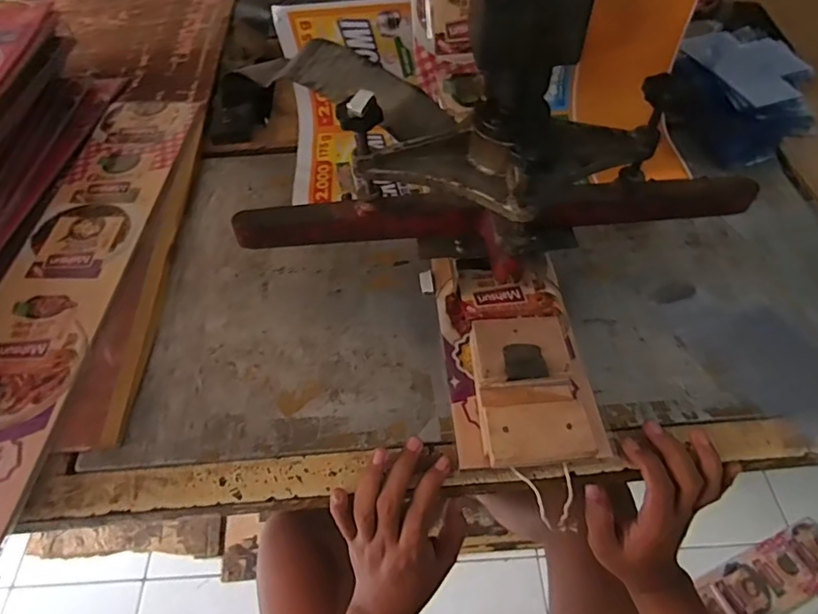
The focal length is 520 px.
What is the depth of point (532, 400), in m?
0.412
